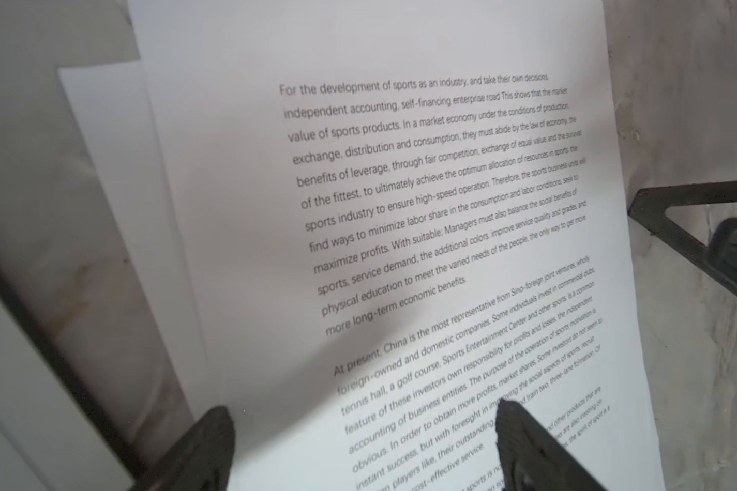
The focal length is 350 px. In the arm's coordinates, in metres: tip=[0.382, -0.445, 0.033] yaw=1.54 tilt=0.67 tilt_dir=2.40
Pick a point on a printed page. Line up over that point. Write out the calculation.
Printed page: pixel (385, 120)
Where the gripper would land: (329, 398)
Gap right in the picture: about 0.019 m
Gap up in the picture: about 0.087 m
Picture right, in the arm's axes = (cos(yaw), sin(yaw)) = (cos(1.54), sin(1.54)) = (0.031, 1.000)
Picture up, in the arm's axes = (-sin(yaw), cos(yaw)) = (-1.000, 0.031)
Move = gap right * picture right + gap up * picture up = 0.019 * (0.031, 1.000) + 0.087 * (-1.000, 0.031) = (-0.086, 0.022) m
Target = tip + move = (0.382, -0.445) + (-0.086, 0.022) = (0.296, -0.423) m
Length of the move = sqrt((-0.086)^2 + 0.022^2) = 0.089 m
Lined up to begin with (within 0.02 m)? 0.089 >= 0.02, so no
